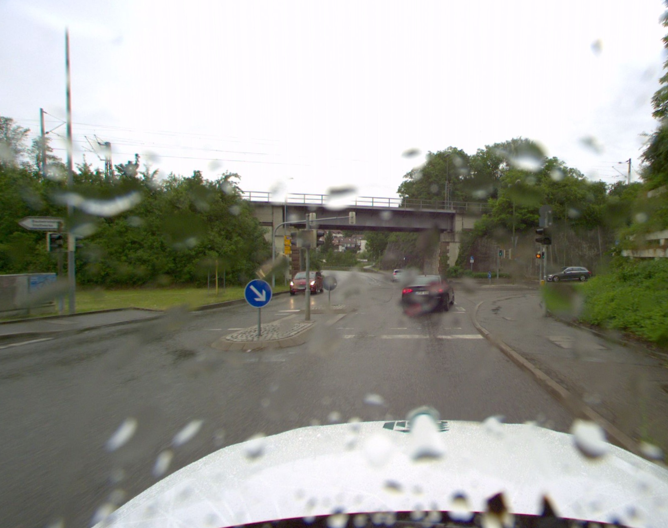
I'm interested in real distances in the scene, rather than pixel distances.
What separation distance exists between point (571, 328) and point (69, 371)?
1021cm

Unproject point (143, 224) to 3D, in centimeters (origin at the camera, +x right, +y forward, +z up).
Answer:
(-1436, 3456, 298)

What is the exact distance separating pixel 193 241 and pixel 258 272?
5452 millimetres

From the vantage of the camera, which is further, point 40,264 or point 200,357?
point 40,264

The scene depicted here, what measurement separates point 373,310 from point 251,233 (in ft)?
77.1

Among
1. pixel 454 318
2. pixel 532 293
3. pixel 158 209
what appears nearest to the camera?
pixel 454 318

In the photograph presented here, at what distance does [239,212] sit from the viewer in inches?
1546

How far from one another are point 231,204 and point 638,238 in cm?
3115

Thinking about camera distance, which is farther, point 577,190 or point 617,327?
point 577,190

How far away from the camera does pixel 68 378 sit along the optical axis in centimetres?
676

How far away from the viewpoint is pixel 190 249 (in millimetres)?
32931

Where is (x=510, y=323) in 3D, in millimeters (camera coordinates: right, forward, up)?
(4936, 10266, -1635)

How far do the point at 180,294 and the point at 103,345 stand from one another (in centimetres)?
1831

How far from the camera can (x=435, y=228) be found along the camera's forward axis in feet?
164

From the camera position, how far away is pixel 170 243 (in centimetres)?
3216

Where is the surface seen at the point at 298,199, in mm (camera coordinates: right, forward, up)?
(-3490, 45814, 7109)

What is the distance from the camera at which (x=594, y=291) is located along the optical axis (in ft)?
36.6

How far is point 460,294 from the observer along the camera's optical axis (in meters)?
23.3

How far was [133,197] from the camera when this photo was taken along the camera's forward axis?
1516 inches

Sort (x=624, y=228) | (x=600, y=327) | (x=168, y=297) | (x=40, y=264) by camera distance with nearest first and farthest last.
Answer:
(x=600, y=327) → (x=624, y=228) → (x=168, y=297) → (x=40, y=264)

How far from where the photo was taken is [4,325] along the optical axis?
12989 mm

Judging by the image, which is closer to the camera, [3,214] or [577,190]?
[3,214]

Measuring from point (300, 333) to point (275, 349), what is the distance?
0.65 meters
